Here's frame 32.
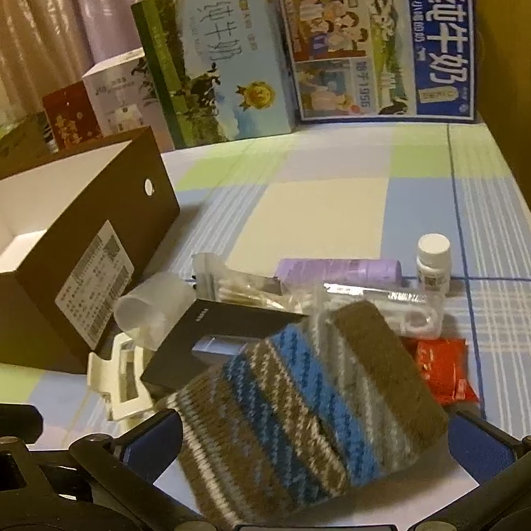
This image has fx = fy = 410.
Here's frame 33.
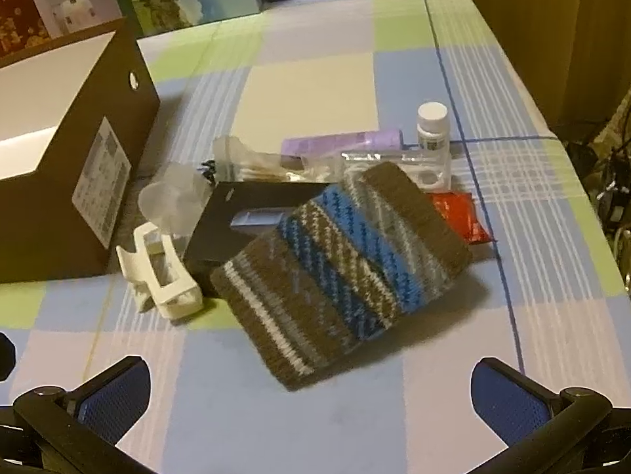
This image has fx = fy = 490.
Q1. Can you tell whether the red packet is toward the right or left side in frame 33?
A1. right

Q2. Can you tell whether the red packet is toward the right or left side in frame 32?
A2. right

